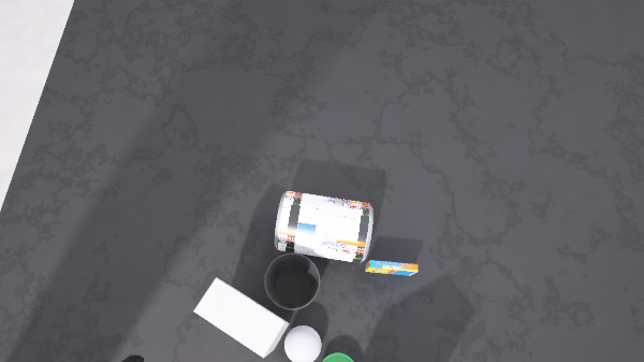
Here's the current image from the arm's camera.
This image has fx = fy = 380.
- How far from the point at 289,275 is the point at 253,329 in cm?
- Around 14.4 centimetres
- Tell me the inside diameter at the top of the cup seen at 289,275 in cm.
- Around 6.0 centimetres
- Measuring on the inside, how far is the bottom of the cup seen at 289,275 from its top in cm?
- Around 5.6 centimetres
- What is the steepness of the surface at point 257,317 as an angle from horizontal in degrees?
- Around 0°
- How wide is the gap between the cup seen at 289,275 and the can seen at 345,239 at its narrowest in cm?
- Around 0.6 centimetres
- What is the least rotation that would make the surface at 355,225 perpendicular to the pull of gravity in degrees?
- Around 3°
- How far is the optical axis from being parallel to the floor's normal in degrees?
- Around 22°
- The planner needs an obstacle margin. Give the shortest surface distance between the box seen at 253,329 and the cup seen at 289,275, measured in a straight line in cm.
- Around 0.9 centimetres
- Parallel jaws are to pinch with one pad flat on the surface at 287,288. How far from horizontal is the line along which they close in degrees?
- Around 90°
